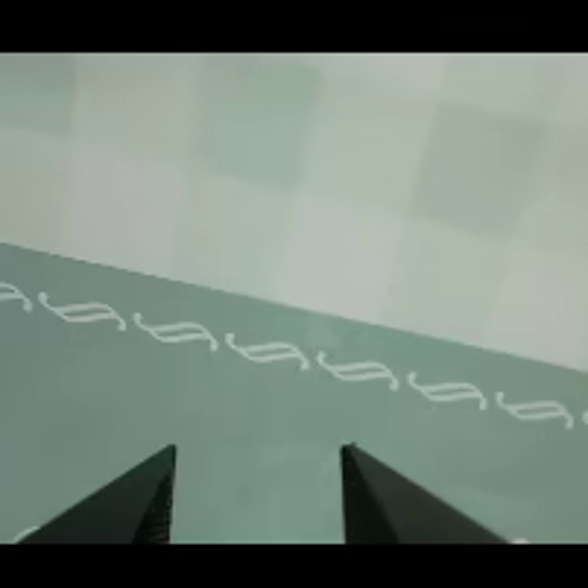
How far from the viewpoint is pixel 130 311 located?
0.24 meters

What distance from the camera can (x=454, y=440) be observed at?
0.860 feet

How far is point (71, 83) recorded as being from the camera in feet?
0.74

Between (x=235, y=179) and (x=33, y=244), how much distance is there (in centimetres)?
7.6

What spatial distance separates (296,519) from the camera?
0.27m

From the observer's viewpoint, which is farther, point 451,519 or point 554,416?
point 554,416

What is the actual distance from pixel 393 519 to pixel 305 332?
11.0 cm

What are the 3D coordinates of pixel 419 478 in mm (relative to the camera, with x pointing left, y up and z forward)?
(-50, -73, 265)

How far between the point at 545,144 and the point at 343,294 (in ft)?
0.28

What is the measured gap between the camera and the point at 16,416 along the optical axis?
0.25 metres

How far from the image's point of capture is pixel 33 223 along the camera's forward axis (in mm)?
235

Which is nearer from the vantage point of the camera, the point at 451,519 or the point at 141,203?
the point at 451,519

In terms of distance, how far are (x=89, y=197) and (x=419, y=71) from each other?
4.73 inches

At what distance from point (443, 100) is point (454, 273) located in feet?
0.20

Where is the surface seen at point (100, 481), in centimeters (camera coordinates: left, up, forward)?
(7.7, -7.5, 26.0)

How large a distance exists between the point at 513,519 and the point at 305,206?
15.0 centimetres

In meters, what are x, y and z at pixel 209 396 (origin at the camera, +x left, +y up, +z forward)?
(0.033, -0.039, 0.254)

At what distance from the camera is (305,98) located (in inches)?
9.11

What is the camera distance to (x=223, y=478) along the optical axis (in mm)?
262

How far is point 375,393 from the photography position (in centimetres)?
25.7

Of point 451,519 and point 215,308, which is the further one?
point 215,308
